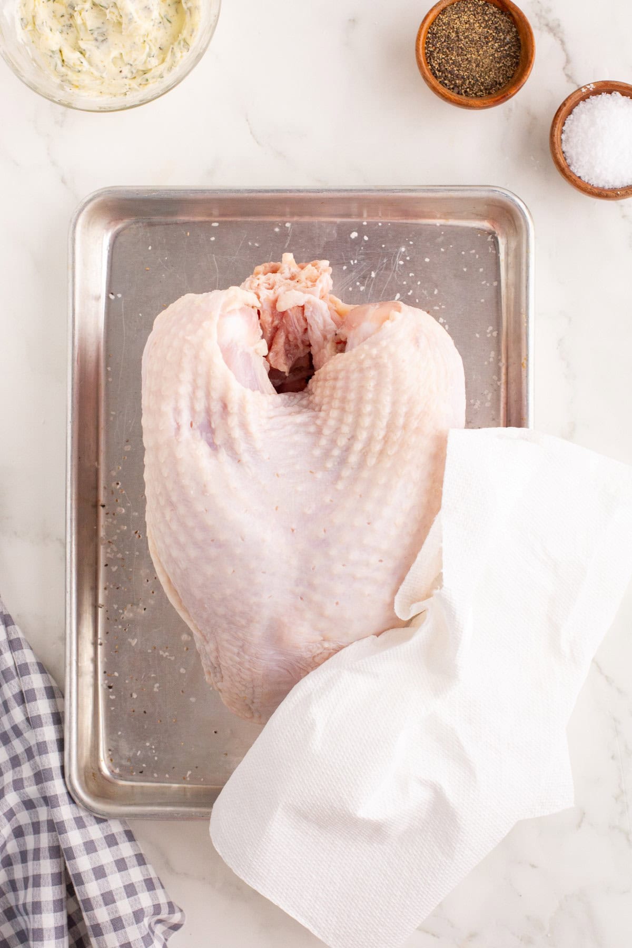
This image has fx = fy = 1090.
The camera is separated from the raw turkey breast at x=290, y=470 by 55.3 centimeters.
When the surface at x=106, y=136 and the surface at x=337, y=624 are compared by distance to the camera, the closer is the surface at x=337, y=624.
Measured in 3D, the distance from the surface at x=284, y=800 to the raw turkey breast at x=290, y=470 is 16.4 centimeters.
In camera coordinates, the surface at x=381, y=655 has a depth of 54.8 centimeters.
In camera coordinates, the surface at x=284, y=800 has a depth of 54.2 centimeters.
